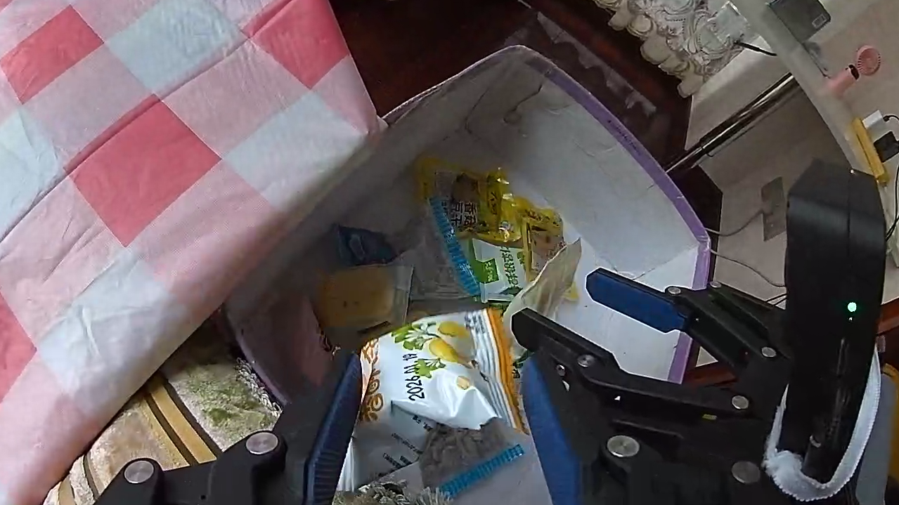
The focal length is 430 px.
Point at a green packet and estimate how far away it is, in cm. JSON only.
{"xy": [500, 267], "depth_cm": 34.1}
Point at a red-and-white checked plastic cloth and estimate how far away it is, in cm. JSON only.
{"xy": [124, 86], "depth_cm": 15.6}
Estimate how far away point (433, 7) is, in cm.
128.8
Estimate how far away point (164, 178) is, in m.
0.152
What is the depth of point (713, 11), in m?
1.136
